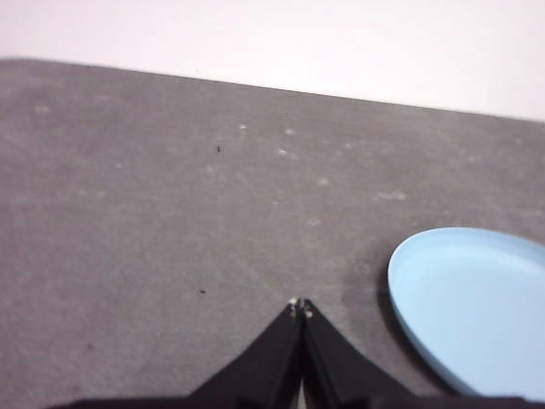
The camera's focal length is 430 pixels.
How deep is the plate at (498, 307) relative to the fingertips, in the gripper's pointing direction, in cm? 18.2 cm
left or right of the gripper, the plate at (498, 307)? right
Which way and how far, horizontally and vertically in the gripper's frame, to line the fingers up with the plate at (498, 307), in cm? 15.6 cm right, then 10.7 cm down
